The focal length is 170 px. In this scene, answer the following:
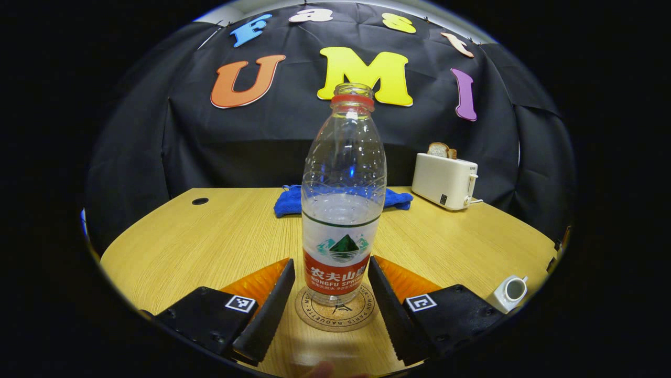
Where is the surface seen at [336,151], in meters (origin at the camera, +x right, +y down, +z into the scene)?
(0.001, -0.026, 0.090)

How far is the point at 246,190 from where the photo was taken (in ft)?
1.509

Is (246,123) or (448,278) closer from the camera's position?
(448,278)

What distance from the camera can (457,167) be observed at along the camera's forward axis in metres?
0.333

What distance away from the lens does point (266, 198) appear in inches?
16.04

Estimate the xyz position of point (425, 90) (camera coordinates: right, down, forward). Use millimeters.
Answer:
(355, -452, 457)

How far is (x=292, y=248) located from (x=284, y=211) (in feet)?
0.382

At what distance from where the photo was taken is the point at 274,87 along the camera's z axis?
0.415 m

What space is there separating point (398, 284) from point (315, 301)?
8.0 cm

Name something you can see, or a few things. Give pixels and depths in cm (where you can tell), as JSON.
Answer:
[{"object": "teapot", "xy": [510, 293]}, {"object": "clear water bottle", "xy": [342, 210]}, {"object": "round coaster", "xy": [335, 316], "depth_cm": 10.8}]

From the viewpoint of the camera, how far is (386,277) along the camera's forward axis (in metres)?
0.105

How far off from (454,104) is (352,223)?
2.516 ft

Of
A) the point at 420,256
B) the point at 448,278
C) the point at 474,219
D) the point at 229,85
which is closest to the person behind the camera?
the point at 448,278

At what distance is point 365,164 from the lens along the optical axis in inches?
3.61

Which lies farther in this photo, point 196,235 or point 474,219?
point 474,219

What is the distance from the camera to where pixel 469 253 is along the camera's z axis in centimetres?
18.8

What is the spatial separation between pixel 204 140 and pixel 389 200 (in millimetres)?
620

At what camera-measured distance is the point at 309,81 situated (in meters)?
0.422
